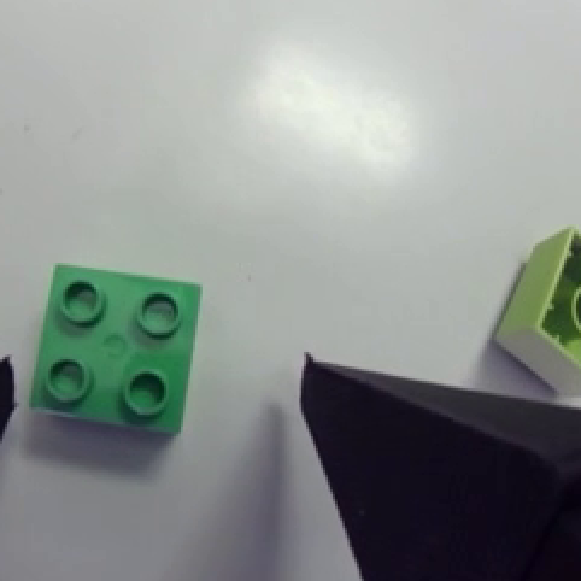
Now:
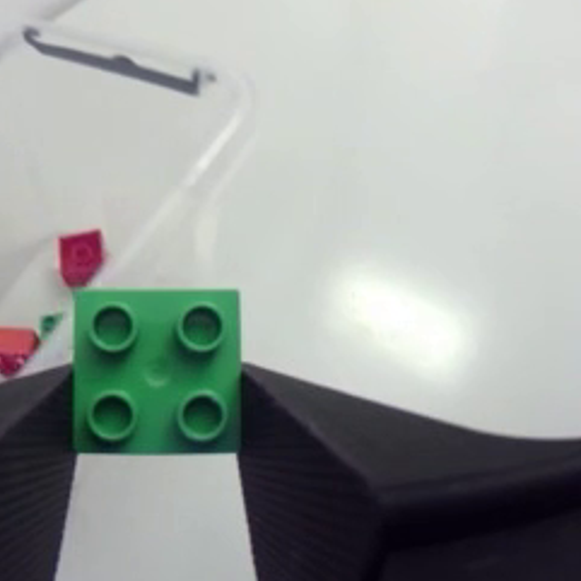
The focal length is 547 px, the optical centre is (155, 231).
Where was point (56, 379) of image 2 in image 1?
on the gripper
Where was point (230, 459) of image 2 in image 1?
[25, 208]
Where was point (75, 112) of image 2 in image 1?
out of view
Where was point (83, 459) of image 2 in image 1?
out of view
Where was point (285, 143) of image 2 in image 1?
out of view
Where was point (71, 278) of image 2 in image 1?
out of view
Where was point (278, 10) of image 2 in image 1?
out of view
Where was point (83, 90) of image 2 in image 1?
out of view
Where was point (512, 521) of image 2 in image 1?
on the gripper
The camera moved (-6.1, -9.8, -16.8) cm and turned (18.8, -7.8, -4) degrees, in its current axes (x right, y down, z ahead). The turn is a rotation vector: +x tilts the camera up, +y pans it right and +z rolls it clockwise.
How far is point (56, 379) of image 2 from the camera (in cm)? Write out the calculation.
Match in image 1: it moves with the camera, so can't triangulate
Depth by eye ≈ 9.2 cm
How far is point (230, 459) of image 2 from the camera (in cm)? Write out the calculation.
Match in image 1: (25, 208)
Lens distortion: too large to triangulate
Depth by eye ≈ 30.5 cm
